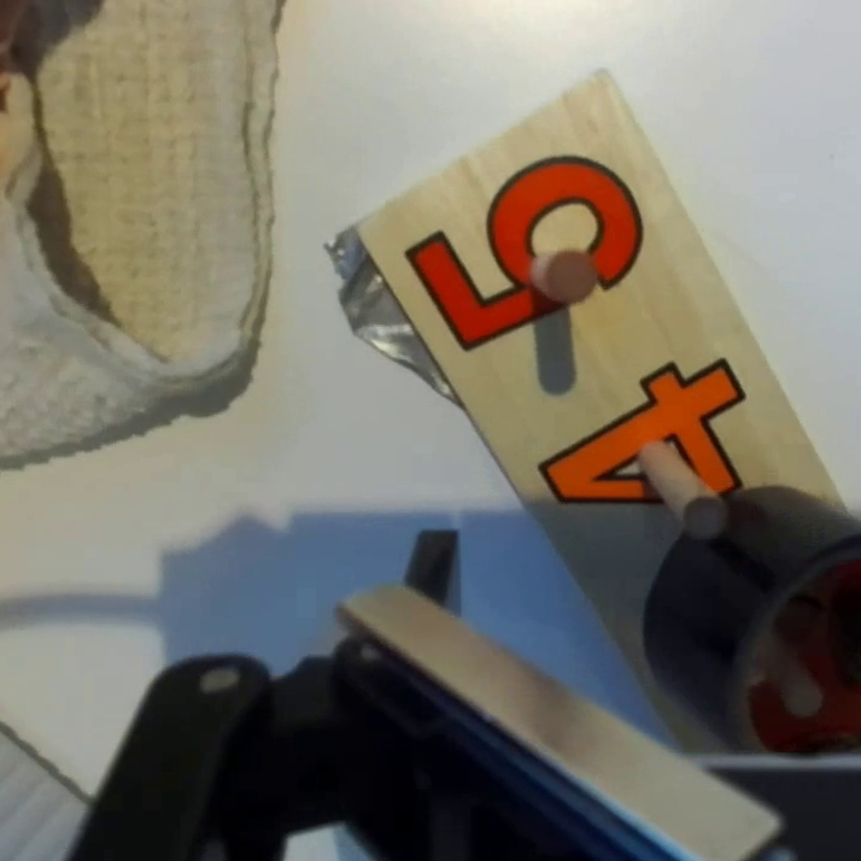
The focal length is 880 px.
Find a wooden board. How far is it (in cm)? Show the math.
Position in the image: (595, 378)
Edges: (518, 493), (757, 347)
Size in pixels = √((757 − 518)² + (493 − 347)²) = 280 px
True size ≈ 5.3 cm
Distance = focal length × true size ÷ size in pixels = 880 × 5.3 ÷ 280 = 16.7 cm
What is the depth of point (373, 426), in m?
0.182
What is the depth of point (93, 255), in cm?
17.0
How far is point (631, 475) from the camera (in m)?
0.169
